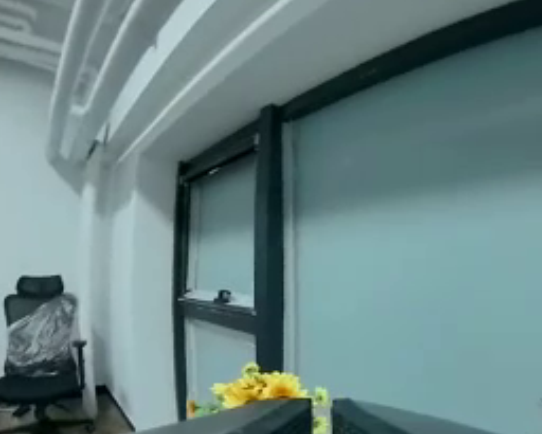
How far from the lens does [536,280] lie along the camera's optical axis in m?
0.559

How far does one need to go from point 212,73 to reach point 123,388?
1.998 metres

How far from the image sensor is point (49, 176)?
2.393m

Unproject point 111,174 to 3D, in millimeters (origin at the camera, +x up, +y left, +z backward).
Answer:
(341, 1261, -2456)

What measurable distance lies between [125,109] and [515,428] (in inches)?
90.29

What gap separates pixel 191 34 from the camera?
3.953ft

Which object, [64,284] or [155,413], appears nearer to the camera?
[155,413]

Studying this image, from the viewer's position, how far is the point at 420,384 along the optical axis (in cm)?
75.0

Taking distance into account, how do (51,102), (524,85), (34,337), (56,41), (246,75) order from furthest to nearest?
(56,41), (34,337), (51,102), (246,75), (524,85)

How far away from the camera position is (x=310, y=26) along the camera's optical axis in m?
0.844

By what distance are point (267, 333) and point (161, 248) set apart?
101.4cm

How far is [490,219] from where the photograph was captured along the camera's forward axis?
2.182ft

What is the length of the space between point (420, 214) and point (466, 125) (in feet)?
0.897

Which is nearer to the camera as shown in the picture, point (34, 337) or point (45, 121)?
point (34, 337)

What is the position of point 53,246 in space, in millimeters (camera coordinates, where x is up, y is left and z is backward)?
(-207, 1721, -2344)

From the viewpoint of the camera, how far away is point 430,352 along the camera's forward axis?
74.2 cm

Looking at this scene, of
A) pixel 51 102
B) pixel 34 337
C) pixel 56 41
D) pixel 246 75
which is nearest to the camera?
pixel 246 75

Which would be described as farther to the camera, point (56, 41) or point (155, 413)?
point (56, 41)

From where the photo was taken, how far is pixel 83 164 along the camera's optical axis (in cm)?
256.8

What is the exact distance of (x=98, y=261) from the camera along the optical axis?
7.588 ft

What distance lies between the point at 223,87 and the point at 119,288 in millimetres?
1496

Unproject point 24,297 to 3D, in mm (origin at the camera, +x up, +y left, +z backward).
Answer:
(-518, 1728, -1954)

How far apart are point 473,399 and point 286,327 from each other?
0.723 meters
